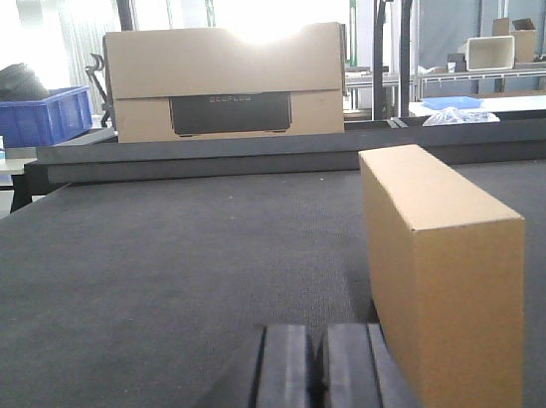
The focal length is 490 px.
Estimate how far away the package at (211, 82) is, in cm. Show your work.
Actual span ≈ 47.1 cm
Edge pixels: (110, 87), (342, 77)
Span in pixels = √((342 - 110)² + (87 - 77)²) = 232 px
Depth = focal length × actual span / span in pixels = 490 × 47.1 / 232 = 99.5 cm
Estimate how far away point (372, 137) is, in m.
1.00
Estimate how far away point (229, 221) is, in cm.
73.8
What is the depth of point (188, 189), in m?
0.94
